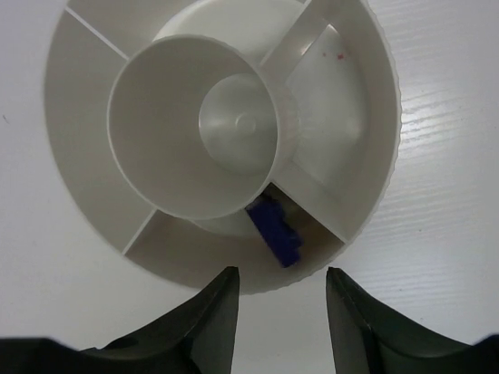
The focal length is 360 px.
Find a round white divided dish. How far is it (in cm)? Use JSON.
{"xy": [240, 99], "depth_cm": 20.9}
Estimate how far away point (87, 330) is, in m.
0.292
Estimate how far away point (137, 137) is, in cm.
13.7
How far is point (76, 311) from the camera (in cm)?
28.8
